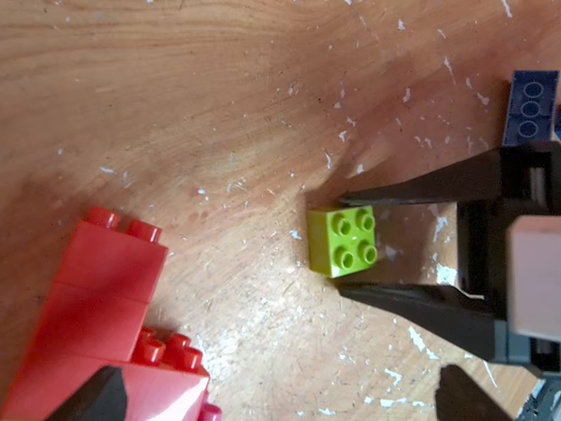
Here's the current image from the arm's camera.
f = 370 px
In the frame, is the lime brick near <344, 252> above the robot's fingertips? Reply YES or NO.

YES.

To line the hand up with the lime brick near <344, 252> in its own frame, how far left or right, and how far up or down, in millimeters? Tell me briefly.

Go 34 millimeters to the right and 32 millimeters down.

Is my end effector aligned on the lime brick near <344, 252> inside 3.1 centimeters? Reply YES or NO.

NO.

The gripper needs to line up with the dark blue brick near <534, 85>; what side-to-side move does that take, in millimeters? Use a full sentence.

The side offset from the fingertips to the dark blue brick near <534, 85> works out to 204 millimeters to the right.

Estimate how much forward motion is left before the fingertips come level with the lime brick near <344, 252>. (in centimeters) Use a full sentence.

The forward offset of the lime brick near <344, 252> from the gripper's fingertips along the approach axis is 9.2 centimeters.

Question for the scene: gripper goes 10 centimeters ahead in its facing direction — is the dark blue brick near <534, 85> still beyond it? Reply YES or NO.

YES.

